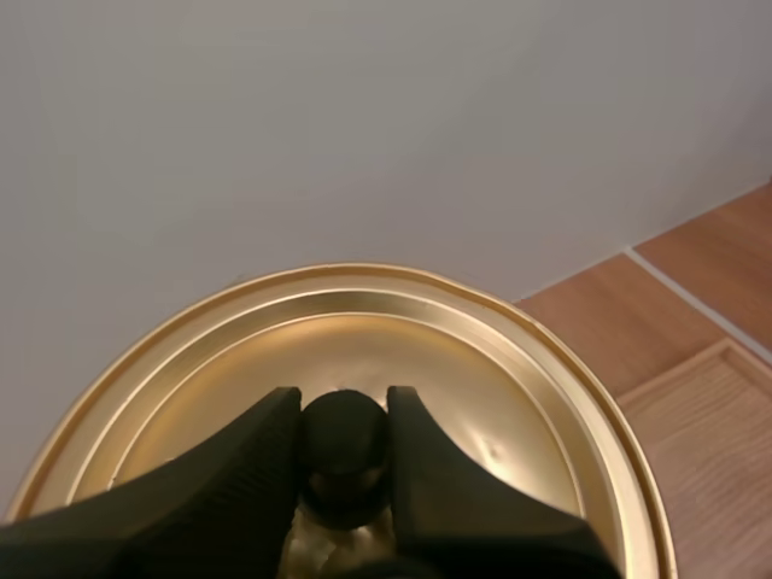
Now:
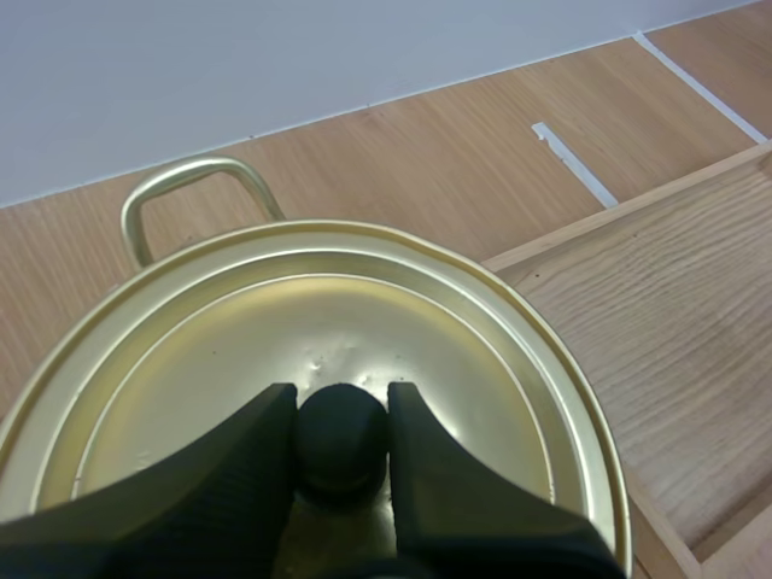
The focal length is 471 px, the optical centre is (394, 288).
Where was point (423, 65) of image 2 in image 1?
hidden
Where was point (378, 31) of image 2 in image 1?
hidden
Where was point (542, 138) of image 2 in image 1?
hidden
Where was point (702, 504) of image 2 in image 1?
out of view
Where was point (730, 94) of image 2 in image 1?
[705, 292]
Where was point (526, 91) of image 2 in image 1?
[541, 315]
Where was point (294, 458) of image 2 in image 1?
on the gripper
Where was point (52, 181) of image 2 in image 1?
hidden
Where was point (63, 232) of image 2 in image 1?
hidden
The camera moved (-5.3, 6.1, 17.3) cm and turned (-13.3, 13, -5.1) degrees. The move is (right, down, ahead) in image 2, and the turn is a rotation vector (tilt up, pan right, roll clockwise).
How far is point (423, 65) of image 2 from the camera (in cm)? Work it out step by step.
Same point in image 1: hidden, so can't triangulate
Estimated depth ≈ 31.5 cm
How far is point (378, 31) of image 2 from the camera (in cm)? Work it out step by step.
Same point in image 1: hidden, so can't triangulate
Estimated depth ≈ 27.1 cm
